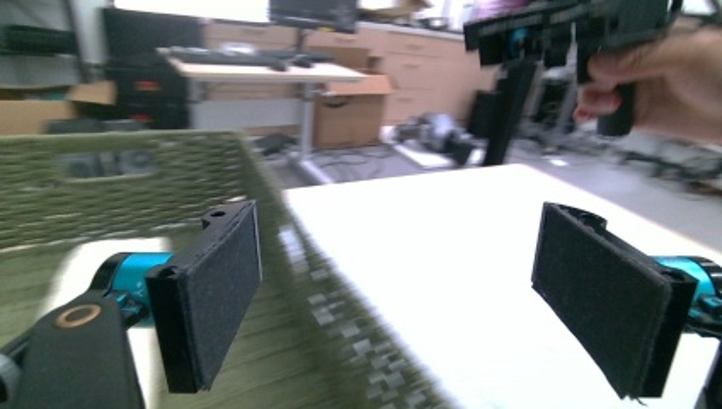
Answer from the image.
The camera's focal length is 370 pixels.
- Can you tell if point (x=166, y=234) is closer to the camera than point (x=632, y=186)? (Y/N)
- Y.
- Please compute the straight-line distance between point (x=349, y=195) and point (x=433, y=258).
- 7.3 inches.
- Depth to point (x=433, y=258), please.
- 17.8 inches.
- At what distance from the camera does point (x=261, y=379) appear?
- 10.6 inches.
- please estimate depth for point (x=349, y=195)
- 22.9 inches.
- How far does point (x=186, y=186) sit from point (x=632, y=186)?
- 133.1 inches.
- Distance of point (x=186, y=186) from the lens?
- 16.1 inches.
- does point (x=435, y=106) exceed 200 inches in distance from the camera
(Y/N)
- N.
